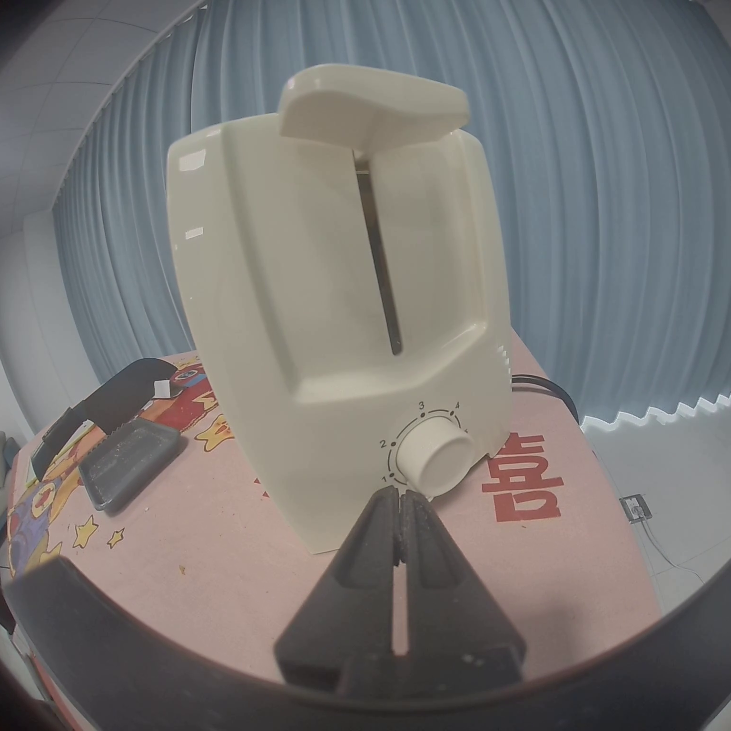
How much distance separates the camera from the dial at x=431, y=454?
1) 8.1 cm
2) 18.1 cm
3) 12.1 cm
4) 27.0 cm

1

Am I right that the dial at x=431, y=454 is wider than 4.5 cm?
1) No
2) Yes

1

